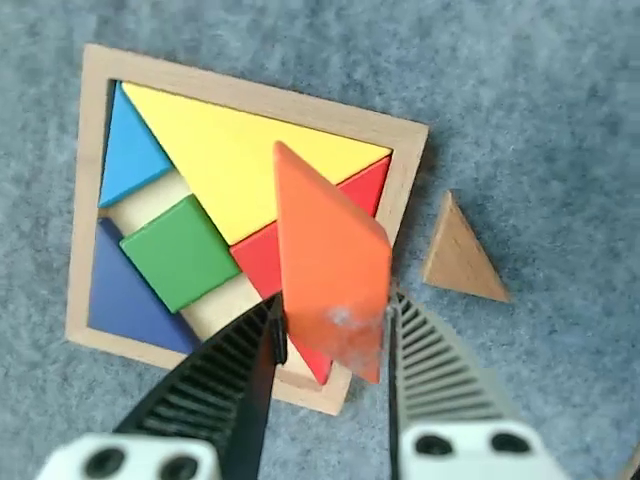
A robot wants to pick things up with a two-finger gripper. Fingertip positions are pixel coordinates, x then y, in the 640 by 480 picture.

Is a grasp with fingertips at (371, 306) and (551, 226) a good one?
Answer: Yes

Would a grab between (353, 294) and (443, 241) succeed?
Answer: No

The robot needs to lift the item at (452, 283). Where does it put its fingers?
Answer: [[389, 306], [523, 201]]

